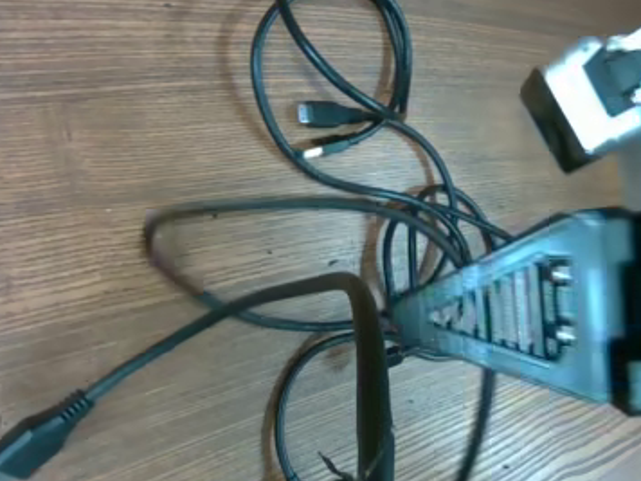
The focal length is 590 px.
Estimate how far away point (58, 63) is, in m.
0.269
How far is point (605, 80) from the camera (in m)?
0.206
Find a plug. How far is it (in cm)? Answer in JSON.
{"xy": [26, 447], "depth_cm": 26.8}
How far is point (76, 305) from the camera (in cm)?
28.2
